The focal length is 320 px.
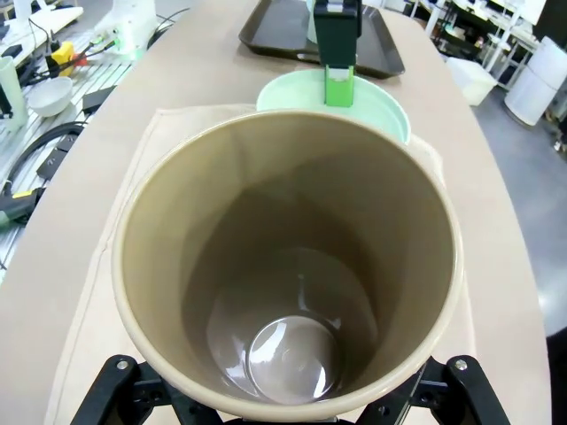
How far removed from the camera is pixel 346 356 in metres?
0.149

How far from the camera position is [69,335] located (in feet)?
0.706

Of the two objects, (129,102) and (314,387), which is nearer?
(314,387)

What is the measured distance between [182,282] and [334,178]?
70 millimetres

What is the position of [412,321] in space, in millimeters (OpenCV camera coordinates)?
(38, 30, 90)

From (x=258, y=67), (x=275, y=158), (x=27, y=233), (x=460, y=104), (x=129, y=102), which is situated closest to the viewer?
(x=275, y=158)

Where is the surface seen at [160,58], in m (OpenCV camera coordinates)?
(-0.205, -0.268, 0.451)

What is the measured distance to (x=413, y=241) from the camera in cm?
10.3

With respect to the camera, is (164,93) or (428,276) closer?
(428,276)

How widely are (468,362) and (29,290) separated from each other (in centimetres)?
33.1

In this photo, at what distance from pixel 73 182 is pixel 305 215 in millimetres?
295

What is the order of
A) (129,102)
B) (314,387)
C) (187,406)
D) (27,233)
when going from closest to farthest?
(187,406) < (314,387) < (27,233) < (129,102)

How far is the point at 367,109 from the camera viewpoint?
25.4cm

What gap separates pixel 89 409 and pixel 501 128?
301.5cm

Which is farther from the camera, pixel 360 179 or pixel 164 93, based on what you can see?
pixel 164 93

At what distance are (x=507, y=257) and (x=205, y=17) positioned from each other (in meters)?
0.690

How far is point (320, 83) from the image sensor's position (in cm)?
25.9

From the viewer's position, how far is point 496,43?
2.181 meters

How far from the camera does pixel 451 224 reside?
0.259 feet

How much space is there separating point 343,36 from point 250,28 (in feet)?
1.337

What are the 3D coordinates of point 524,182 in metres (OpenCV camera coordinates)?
(1.757, -0.293, 1.895)

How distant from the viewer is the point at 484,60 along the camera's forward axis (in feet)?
7.825

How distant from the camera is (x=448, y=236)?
0.080m
